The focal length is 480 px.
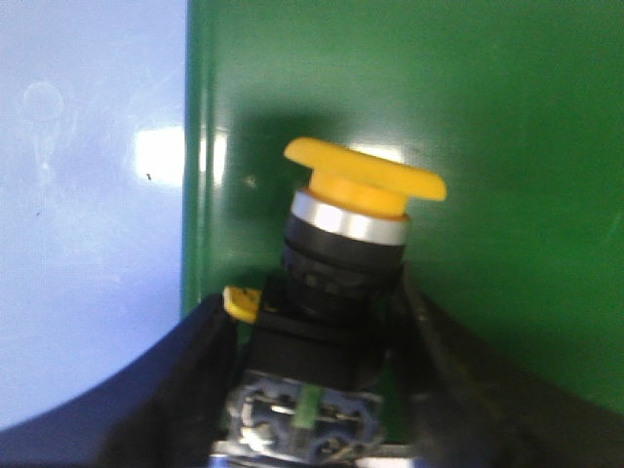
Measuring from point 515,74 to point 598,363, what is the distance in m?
0.092

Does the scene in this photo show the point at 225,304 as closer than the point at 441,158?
Yes

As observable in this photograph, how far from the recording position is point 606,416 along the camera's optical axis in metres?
0.070

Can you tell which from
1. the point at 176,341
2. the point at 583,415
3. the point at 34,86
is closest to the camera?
the point at 583,415

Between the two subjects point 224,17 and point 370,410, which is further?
point 224,17

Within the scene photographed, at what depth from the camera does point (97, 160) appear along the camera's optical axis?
0.199 m

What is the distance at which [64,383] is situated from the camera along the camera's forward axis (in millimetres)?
200

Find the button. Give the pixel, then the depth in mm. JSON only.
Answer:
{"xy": [341, 253], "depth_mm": 107}

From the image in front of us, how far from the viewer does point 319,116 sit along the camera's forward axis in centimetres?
13.9

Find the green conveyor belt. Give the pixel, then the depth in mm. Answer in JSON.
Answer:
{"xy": [487, 117], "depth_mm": 140}

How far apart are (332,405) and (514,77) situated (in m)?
0.103

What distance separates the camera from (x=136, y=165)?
0.656ft

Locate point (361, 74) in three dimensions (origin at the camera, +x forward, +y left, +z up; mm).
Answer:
(138, -14, 40)

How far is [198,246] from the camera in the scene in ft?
0.475

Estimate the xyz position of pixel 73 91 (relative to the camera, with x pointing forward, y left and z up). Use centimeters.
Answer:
(19.8, 9.8, 5.0)

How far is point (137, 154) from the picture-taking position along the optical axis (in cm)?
20.0

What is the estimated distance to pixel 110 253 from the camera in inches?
7.90

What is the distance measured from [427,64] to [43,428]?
0.123m

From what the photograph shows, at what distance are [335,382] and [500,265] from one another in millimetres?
69
